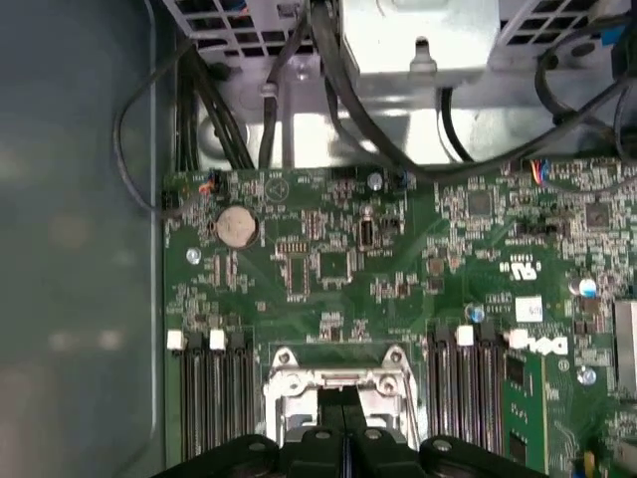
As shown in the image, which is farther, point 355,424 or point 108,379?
point 108,379

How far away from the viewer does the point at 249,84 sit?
22.5cm

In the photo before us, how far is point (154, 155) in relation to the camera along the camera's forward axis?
0.201 m

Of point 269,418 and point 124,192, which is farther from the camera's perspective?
point 269,418

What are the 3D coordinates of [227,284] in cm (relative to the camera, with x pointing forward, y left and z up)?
(20.3, 4.6, -2.1)

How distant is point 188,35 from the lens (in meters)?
0.189

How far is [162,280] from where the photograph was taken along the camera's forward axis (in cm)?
20.5

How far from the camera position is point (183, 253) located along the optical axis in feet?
0.673

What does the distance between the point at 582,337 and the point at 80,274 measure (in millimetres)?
226

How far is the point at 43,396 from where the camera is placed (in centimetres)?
12.3

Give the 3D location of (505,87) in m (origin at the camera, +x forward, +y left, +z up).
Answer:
(0.213, -0.103, 0.085)

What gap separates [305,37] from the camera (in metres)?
0.196

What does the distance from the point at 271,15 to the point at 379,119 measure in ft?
0.250

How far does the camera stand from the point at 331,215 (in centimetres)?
20.2

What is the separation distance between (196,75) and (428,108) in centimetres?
12.7

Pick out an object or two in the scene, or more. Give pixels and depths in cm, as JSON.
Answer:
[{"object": "round coin battery", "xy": [236, 226], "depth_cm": 19.8}]

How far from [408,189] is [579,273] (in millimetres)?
94
